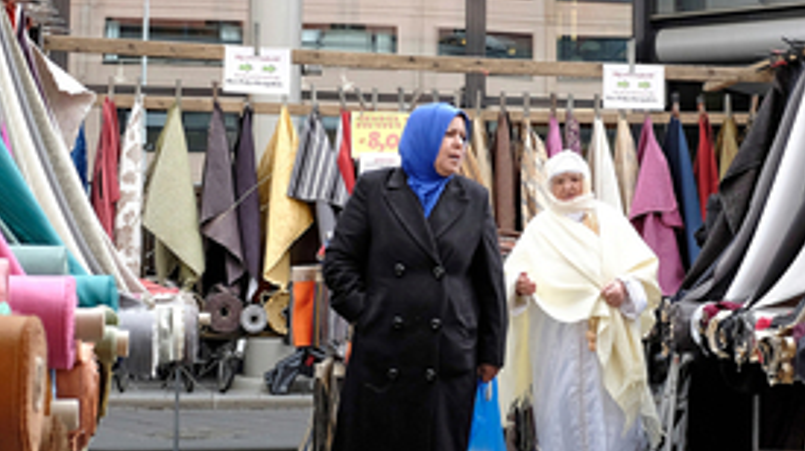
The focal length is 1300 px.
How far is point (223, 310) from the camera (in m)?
6.711
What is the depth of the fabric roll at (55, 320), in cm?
174.8
